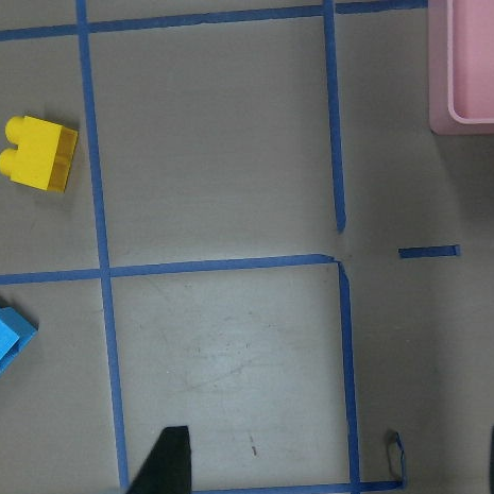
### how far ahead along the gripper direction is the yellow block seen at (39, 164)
0.310 meters.

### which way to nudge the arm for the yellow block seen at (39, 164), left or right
Left.

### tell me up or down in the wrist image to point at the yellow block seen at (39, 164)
Up.

